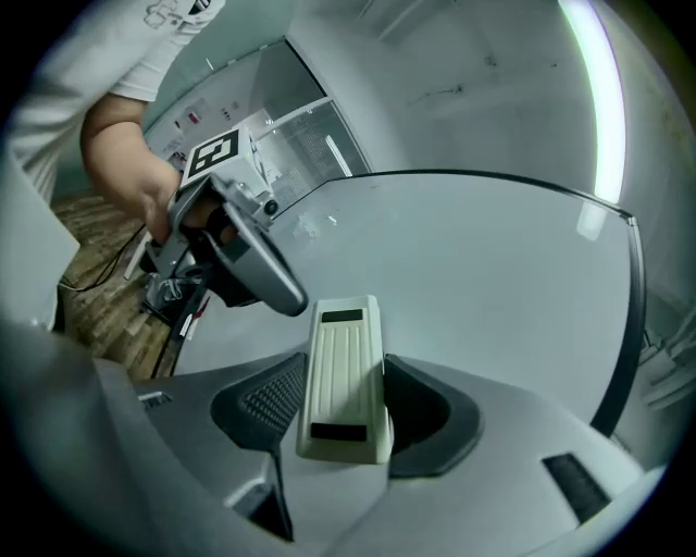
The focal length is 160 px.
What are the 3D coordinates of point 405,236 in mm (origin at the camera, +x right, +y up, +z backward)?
(78, 57, -218)

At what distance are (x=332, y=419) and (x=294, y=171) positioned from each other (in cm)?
185.8

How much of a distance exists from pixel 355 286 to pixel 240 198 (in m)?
0.15

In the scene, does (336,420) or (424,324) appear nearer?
(336,420)

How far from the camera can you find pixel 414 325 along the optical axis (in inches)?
5.15

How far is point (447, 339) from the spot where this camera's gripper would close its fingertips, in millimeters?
82

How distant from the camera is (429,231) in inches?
7.95

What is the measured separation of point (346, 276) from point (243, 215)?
0.14 meters

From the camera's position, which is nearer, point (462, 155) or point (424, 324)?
point (424, 324)

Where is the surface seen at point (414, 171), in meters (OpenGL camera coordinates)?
(0.177, 0.287, -0.380)

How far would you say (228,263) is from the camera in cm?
10.8

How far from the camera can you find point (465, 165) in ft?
5.78

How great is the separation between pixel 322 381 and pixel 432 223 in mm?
226

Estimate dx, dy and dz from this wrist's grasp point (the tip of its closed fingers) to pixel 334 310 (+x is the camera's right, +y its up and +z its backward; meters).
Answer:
(-0.003, 0.030, -0.009)

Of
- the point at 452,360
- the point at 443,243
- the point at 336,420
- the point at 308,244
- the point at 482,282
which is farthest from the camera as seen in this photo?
the point at 308,244

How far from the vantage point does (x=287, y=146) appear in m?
1.29

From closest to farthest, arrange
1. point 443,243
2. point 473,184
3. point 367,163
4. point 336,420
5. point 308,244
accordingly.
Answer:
1. point 336,420
2. point 443,243
3. point 473,184
4. point 308,244
5. point 367,163

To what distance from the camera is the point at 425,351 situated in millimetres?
112

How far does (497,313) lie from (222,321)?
484mm

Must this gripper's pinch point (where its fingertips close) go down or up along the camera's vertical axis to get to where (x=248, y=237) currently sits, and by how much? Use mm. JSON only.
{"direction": "up", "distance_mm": 83}

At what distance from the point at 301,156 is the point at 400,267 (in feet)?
5.85

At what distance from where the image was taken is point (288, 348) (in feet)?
0.59

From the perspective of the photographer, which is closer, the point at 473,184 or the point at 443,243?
the point at 443,243

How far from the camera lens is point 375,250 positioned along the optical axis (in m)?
0.23

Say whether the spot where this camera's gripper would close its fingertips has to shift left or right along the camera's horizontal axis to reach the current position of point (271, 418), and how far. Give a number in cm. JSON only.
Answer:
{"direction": "left", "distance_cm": 2.9}

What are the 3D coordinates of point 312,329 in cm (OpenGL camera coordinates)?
(-2.5, -3.6, -11.0)

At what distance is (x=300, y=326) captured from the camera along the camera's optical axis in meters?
0.20
